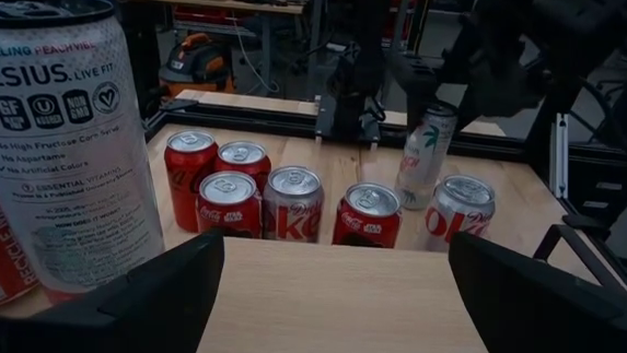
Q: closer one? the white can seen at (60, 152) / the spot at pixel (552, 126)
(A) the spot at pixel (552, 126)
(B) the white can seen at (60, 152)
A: B
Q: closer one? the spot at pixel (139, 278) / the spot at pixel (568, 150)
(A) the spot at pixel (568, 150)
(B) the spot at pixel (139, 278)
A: B
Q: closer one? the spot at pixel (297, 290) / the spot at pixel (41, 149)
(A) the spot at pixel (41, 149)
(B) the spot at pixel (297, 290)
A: A
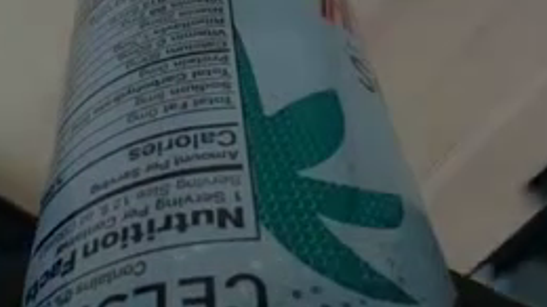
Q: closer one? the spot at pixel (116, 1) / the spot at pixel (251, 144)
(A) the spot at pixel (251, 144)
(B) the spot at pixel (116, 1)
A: A
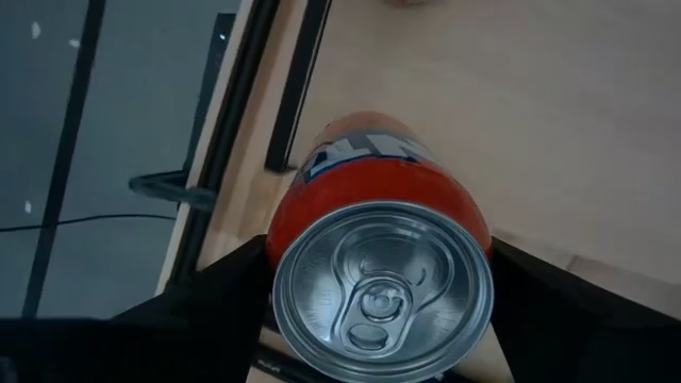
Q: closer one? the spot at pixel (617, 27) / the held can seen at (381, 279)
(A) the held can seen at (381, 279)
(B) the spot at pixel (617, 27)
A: A
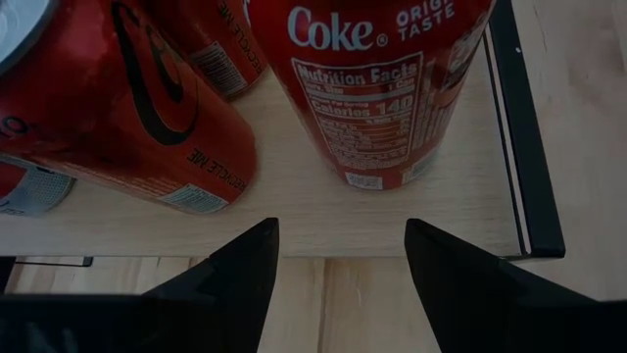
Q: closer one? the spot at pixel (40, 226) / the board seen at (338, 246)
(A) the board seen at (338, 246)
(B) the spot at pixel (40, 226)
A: A
